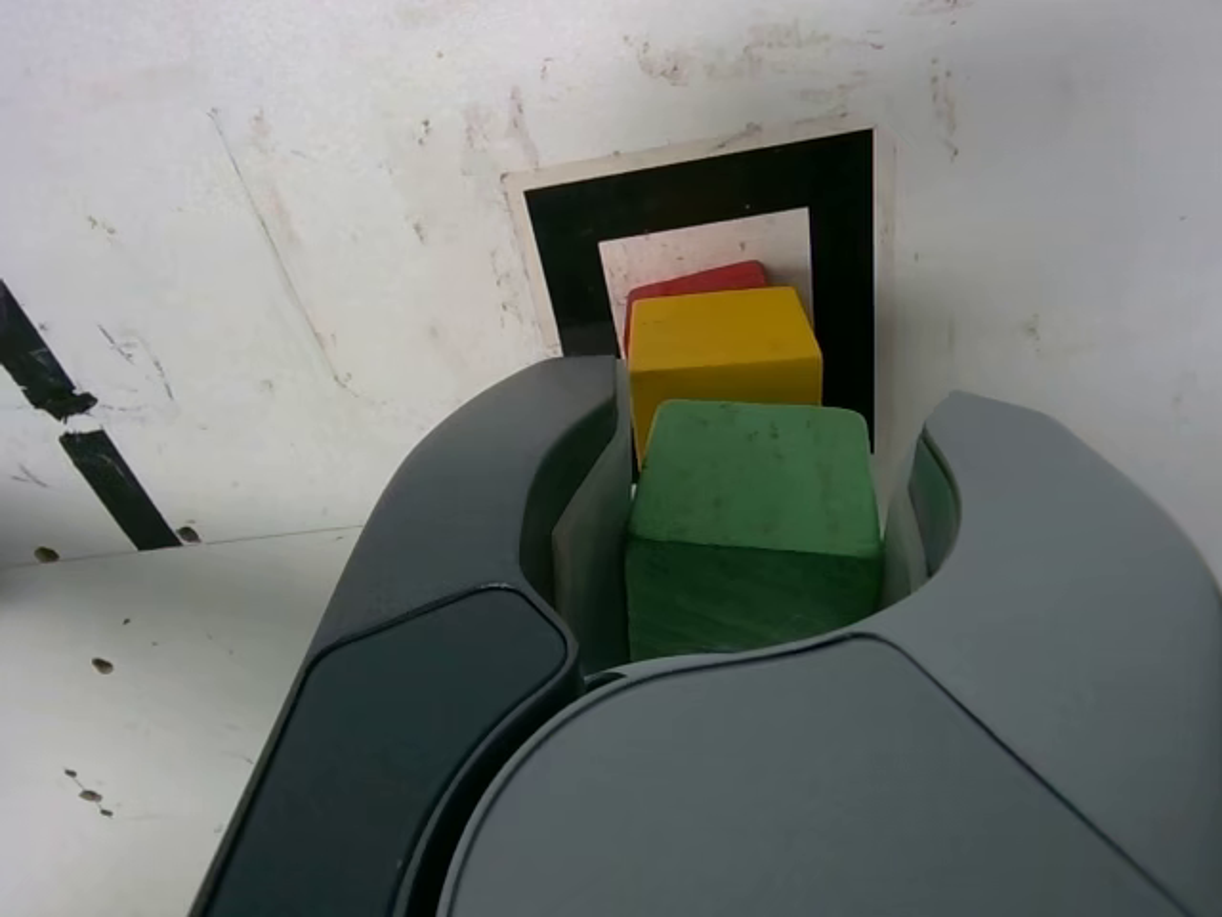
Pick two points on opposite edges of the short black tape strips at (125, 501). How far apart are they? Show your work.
Physical size ≈ 5.4 cm
Opposite edges: (78, 433), (157, 547)
Apparent size = √((157 − 78)² + (547 − 433)²) = 139 px
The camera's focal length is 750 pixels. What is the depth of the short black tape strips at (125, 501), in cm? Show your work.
Depth = focal length × physical size / apparent size = 750 × 5.4 / 139 = 29.1 cm
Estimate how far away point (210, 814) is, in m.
0.41
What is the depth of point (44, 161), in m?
0.21
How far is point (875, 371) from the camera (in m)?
0.24
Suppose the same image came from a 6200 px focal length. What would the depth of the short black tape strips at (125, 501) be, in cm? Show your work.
Depth = focal length × physical size / apparent size = 6200 × 5.4 / 139 = 240.9 cm
